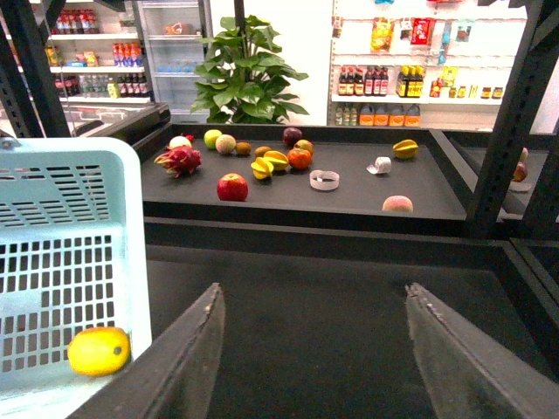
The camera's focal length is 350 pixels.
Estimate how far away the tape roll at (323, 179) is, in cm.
114.3
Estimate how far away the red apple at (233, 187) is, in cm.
107.3
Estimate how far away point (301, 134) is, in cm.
148.2
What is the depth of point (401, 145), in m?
1.35
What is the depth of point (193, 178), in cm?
121.0
